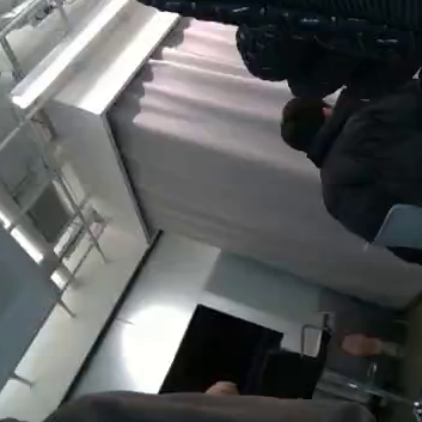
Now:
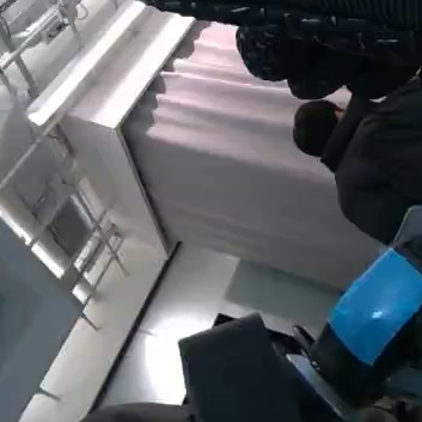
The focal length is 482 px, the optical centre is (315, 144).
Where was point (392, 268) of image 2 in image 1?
moved
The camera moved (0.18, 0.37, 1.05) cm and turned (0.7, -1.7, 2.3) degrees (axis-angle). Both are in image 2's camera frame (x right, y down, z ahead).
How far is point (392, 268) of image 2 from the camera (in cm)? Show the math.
Same point in image 1: it moved, so can't triangulate
Depth: about 18.1 cm
